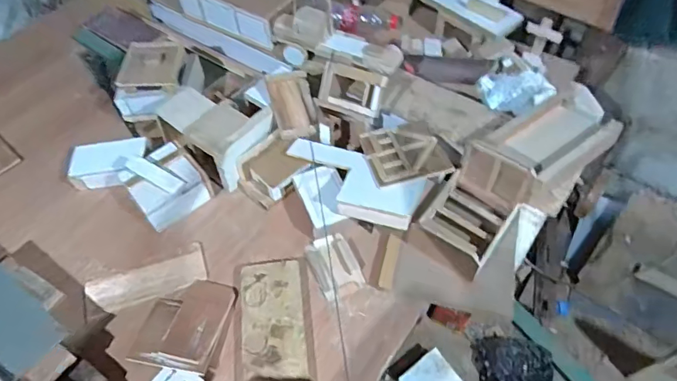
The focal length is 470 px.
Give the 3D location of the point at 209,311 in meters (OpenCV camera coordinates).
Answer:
(-0.201, 0.189, 0.726)

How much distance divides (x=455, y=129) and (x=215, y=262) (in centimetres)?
49.1

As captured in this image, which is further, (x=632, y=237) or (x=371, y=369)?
(x=632, y=237)

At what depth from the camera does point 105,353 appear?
686 millimetres

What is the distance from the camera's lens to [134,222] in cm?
84.0

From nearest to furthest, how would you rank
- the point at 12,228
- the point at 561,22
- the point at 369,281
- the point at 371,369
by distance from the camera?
the point at 371,369 → the point at 369,281 → the point at 12,228 → the point at 561,22

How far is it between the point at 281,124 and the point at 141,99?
30.7cm

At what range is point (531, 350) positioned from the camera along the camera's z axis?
1.381 meters

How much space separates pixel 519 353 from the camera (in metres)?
1.381

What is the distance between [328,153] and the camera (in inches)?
32.35

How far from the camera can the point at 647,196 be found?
1.427 metres

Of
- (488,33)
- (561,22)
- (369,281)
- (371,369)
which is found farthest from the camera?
(561,22)

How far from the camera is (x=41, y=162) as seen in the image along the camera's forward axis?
0.931 metres

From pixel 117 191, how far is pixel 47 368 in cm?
34.7

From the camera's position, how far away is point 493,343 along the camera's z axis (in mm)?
1411

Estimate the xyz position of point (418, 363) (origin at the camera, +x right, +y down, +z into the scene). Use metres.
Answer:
(0.231, 0.499, 1.343)

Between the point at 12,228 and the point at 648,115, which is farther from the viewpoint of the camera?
the point at 648,115

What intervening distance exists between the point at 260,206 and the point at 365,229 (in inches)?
7.57

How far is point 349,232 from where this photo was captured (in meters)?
0.825

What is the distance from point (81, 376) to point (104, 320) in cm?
8.6

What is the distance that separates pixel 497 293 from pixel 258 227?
1.357 feet

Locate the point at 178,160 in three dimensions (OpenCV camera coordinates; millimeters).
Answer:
(-287, -54, 837)

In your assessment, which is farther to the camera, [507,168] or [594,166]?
[594,166]
